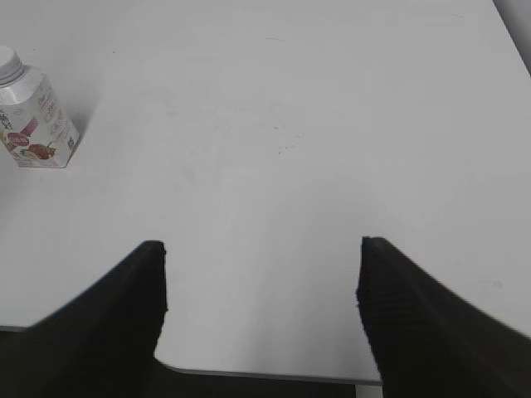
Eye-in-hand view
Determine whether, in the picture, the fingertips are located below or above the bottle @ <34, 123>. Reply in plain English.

In the picture, the fingertips are below the bottle @ <34, 123>.

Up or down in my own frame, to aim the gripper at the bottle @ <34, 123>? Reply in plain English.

In the gripper's own frame, the vertical direction toward the bottle @ <34, 123> is down.

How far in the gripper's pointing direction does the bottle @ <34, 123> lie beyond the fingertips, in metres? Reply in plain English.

The remaining forward travel before the fingers are even with the bottle @ <34, 123> is 0.292 metres.

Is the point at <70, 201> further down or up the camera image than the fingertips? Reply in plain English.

In the camera image, the point at <70, 201> appears further up.

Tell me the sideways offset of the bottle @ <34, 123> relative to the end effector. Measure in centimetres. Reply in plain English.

To be in line with the bottle @ <34, 123>, the fingertips should slide 21.6 centimetres to the left.

